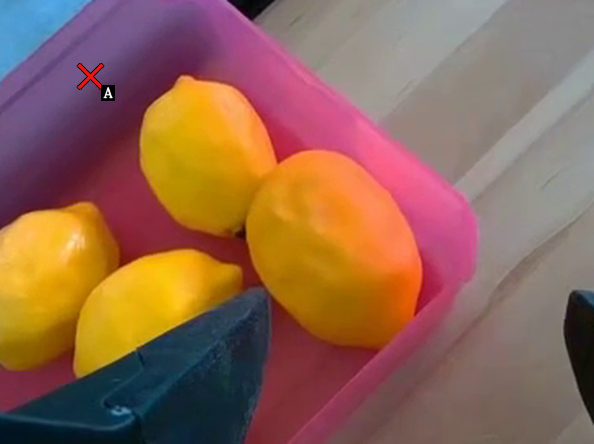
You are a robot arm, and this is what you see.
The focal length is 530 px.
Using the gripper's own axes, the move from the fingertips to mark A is 13.2 cm left, 4.0 cm up and 13.7 cm forward.
